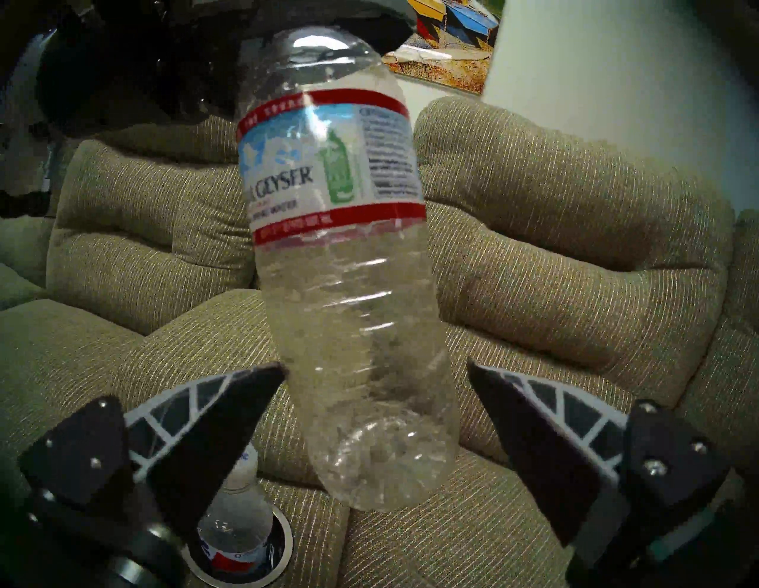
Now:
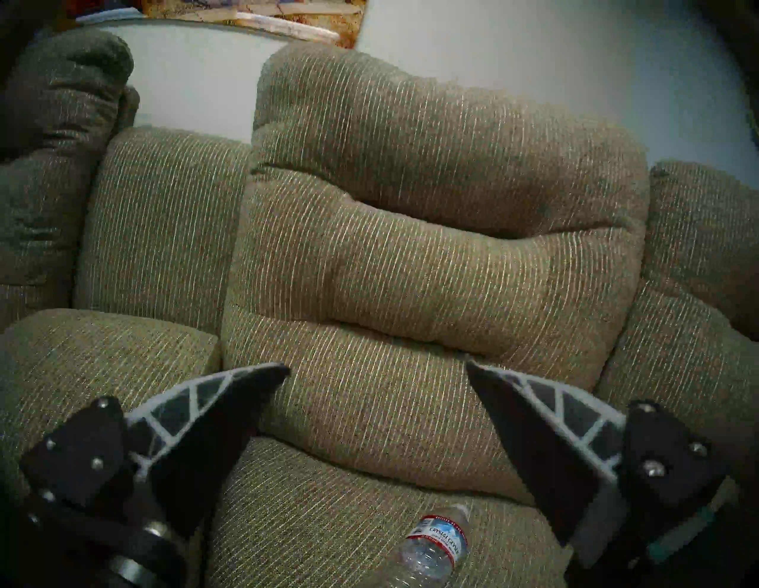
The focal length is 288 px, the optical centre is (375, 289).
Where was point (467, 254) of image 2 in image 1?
[582, 280]
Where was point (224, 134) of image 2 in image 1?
hidden
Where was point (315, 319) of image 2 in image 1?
[448, 320]
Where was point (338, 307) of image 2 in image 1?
[469, 313]
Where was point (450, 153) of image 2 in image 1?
[573, 197]
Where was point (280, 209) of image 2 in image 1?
[433, 234]
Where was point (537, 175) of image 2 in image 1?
[644, 219]
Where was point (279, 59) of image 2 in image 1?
[435, 112]
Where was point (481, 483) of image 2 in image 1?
hidden
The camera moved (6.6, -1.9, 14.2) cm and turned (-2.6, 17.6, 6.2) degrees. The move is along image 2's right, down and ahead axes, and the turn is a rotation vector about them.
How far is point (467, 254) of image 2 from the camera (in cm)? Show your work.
Same point in image 1: (582, 280)
Lens distortion: too large to triangulate
Depth ≈ 41.8 cm
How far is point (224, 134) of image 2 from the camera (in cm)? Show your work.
Same point in image 1: hidden, so can't triangulate
Depth ≈ 71.1 cm
